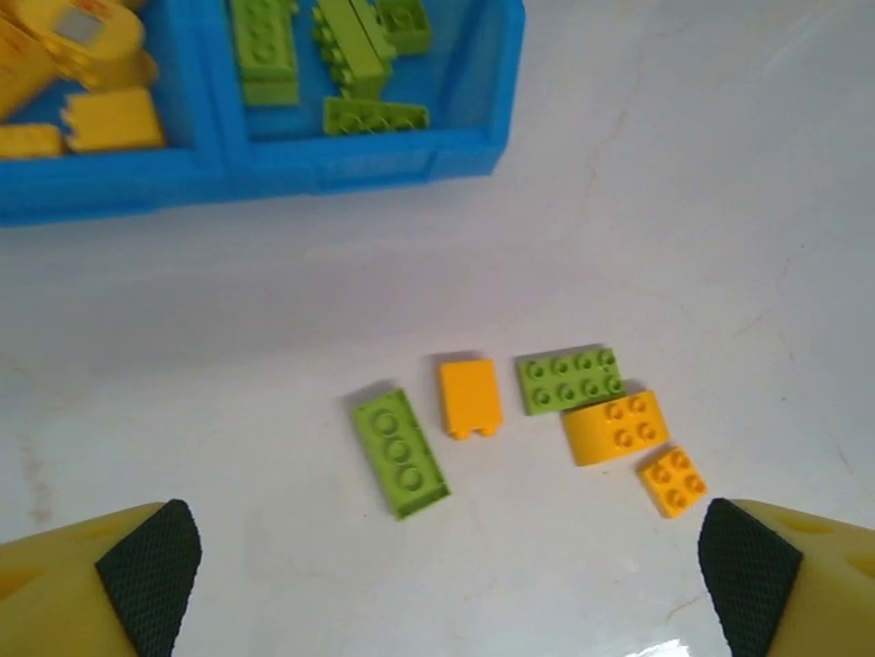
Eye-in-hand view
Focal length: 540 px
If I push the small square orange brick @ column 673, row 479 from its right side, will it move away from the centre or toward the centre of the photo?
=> toward the centre
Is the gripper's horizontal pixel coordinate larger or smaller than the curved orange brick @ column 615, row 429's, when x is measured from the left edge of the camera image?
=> smaller
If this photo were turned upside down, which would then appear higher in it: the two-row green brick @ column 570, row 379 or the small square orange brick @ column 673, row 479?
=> the small square orange brick
